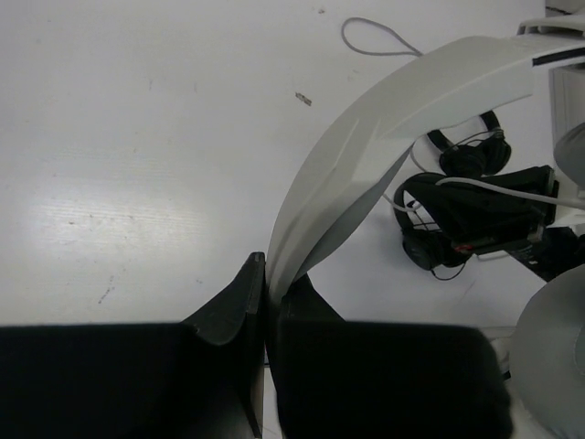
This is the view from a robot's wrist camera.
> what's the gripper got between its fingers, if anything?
a white curved headband
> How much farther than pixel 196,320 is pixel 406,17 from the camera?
roughly 23.3 inches
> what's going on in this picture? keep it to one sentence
a dark two-fingered gripper is at a white curved headband over a pale tabletop, with black headphones and some cables off to the right.
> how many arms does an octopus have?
an octopus has eight arms.
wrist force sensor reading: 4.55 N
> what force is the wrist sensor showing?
4.55 N
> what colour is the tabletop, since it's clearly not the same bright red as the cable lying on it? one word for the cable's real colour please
white
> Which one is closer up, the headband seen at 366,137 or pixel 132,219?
the headband seen at 366,137
